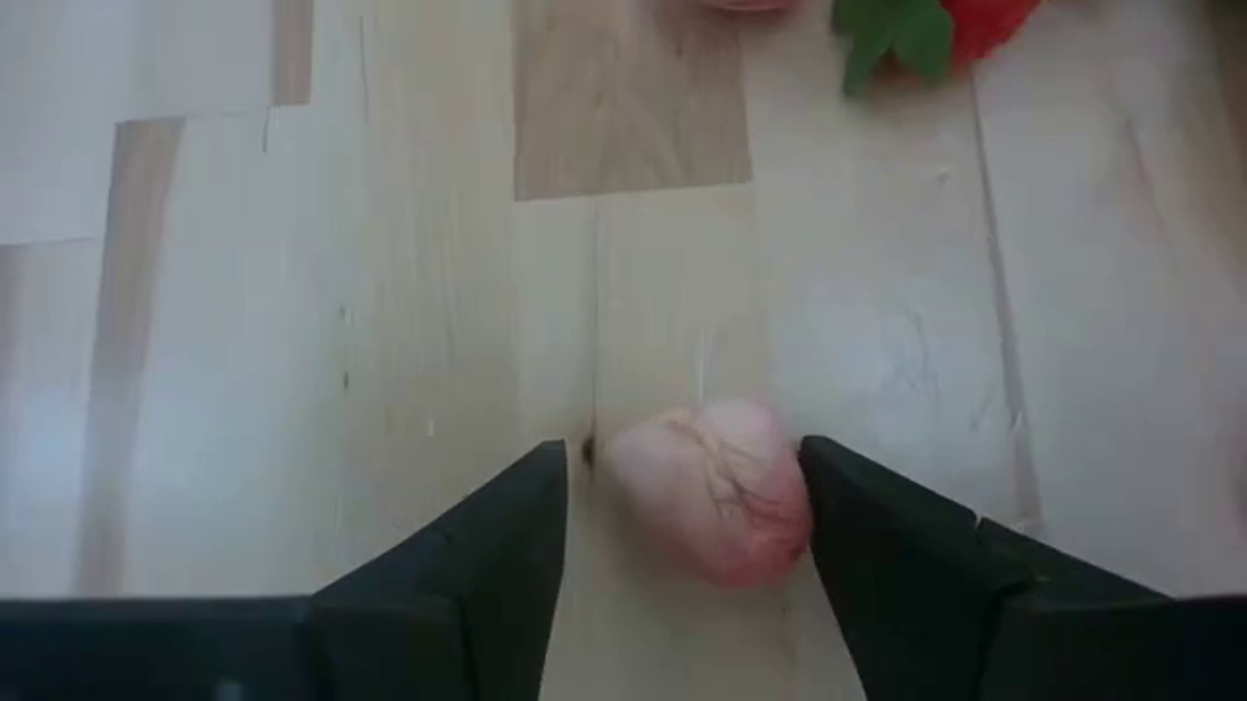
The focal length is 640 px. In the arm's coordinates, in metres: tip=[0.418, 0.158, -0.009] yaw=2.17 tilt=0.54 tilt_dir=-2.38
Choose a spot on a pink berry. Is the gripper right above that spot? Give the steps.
Pink berry: pixel (710, 489)
Spot straight below the gripper: (687, 462)
Offset right in the picture: about 0.003 m
Offset up in the picture: about -0.004 m
Picture right, in the arm's axes = (cos(yaw), sin(yaw)) = (cos(2.17), sin(2.17)) = (-0.564, 0.826)
Picture up, in the arm's axes = (-sin(yaw), cos(yaw)) = (-0.826, -0.564)
Move = offset right * picture right + offset up * picture up = 0.003 * (-0.564, 0.826) + (-0.004) * (-0.826, -0.564) = (0.002, 0.005) m
Target = tip + move = (0.418, 0.158) + (0.002, 0.005) = (0.420, 0.163) m
Distance to move = sqrt(0.002^2 + 0.005^2) = 0.005 m
Lined up (within 0.02 m)? 0.005 < 0.02, so yes
